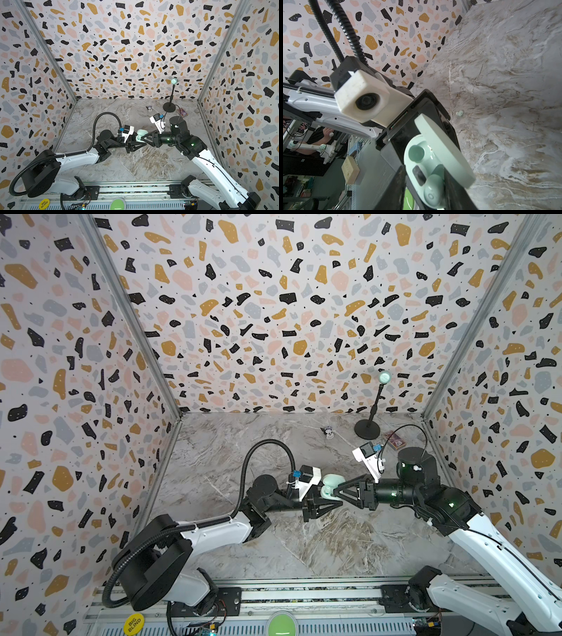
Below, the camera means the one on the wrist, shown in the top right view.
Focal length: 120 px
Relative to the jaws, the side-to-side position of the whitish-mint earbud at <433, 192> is 0.7 cm to the right.
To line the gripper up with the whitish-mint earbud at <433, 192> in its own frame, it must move 1.0 cm down.
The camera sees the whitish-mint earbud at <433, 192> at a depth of 9.0 cm.
